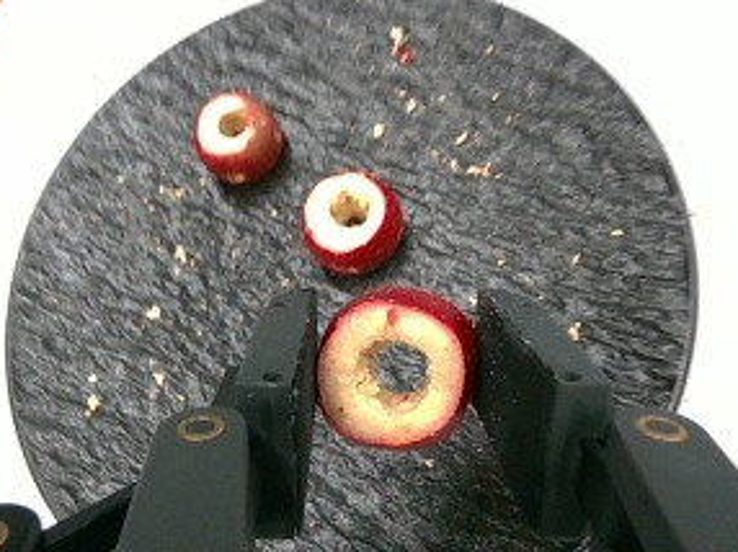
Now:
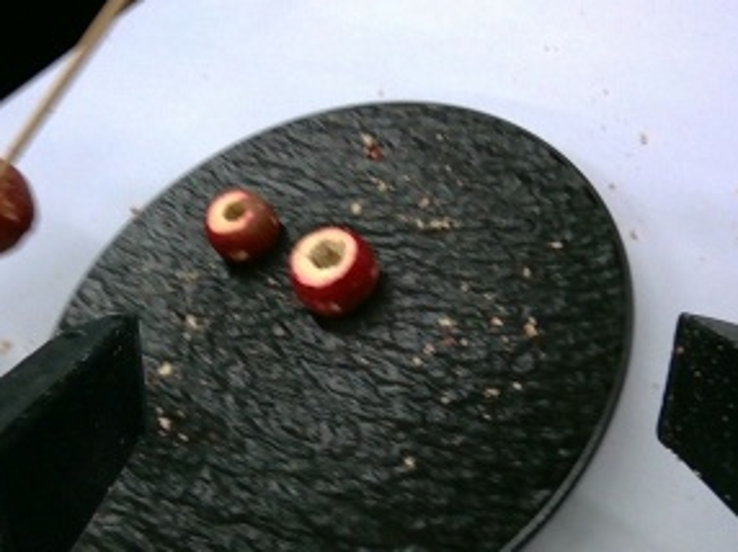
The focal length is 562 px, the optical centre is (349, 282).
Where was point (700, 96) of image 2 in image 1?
out of view
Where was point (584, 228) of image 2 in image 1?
[652, 218]
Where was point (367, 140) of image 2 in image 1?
[396, 35]
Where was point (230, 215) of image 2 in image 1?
[228, 131]
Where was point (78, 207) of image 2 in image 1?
[22, 59]
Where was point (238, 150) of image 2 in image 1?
[230, 24]
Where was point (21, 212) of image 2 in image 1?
moved
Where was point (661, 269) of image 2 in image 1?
[718, 260]
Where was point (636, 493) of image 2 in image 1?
hidden
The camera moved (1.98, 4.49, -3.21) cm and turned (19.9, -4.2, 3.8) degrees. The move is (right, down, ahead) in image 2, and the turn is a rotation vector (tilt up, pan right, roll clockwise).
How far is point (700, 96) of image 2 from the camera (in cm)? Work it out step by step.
In image 1: out of view, so can't triangulate
Depth by eye ≈ 21.7 cm
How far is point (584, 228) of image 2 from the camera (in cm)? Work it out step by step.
In image 1: (652, 218)
Lens distortion: small
With the camera's turn undone = (652, 218) rotated by (-19.9, 4.2, -3.8) degrees = (714, 394)
Parallax in y = 394 - 228 = 166 px
Pixels from centre = 394 - 282 = 112 px
Depth = (focal length · move down - pixels from centre · move ahead) / parallax = (562 · 4.49 - 112 · (-3.21)) / 166 = (2523.38 - (-359.52)) / 166 = 2882.9 / 166 = 17.4 cm
